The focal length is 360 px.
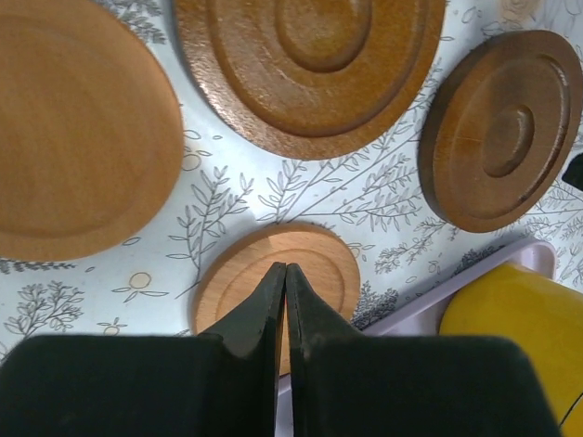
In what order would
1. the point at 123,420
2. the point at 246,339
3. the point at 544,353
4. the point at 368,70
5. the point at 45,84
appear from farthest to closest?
1. the point at 544,353
2. the point at 368,70
3. the point at 45,84
4. the point at 246,339
5. the point at 123,420

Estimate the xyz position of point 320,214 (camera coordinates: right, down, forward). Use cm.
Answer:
(1.4, -0.2, 17.8)

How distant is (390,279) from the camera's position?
0.215 m

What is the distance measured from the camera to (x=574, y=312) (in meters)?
0.190

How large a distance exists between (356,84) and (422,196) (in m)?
0.081

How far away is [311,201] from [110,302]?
9.9 centimetres

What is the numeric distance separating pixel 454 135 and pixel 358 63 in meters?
0.066

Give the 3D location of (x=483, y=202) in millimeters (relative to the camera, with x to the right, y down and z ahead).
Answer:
(111, -9, 208)

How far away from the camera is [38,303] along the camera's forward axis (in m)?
0.142

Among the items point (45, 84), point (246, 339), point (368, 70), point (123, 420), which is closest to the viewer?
point (123, 420)

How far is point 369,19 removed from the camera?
14.1 cm

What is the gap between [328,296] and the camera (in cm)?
19.2

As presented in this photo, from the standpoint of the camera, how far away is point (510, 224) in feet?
0.731

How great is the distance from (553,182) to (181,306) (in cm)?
25.1

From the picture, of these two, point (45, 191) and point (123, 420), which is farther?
point (45, 191)

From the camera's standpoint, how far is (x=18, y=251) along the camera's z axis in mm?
125

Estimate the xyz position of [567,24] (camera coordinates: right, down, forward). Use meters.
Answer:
(0.149, -0.105, 0.194)

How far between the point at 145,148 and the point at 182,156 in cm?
1.3

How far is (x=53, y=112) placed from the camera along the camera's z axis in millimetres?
115

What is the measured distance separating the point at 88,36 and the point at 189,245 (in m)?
0.084

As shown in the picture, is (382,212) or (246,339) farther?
(382,212)

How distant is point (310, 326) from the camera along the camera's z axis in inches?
3.16

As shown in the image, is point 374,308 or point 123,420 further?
point 374,308
